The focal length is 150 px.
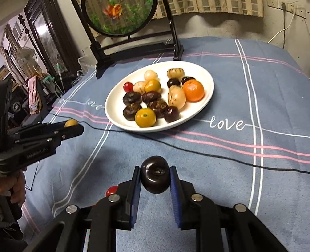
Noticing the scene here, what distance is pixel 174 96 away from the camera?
269 mm

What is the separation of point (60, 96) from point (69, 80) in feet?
1.70

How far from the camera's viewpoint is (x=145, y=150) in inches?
10.18

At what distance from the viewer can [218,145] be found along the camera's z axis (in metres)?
0.22

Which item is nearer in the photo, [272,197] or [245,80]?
[272,197]

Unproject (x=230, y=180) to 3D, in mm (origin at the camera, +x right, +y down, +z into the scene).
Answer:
(108, 77, 176)

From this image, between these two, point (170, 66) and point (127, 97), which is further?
point (170, 66)

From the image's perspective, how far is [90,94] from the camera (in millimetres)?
473

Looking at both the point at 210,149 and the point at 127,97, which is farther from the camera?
the point at 127,97

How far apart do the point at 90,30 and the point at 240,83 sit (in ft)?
1.94

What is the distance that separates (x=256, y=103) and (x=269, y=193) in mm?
179

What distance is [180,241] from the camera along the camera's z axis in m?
0.14

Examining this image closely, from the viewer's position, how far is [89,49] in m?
1.38

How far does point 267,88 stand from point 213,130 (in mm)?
184

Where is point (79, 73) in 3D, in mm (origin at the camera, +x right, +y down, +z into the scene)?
(-834, -585, 1376)

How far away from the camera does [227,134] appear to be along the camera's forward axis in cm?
22.7

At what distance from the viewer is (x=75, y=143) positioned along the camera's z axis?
326 mm

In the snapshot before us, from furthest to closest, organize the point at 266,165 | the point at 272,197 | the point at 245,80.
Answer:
the point at 245,80, the point at 266,165, the point at 272,197

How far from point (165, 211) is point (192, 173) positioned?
0.07 metres

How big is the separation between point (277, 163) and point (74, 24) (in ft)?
6.10

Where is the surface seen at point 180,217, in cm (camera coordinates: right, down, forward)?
(1.3, 4.7, 6.3)

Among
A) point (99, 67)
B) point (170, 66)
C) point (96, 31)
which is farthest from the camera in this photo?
point (99, 67)

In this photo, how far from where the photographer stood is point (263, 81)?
26.9 centimetres
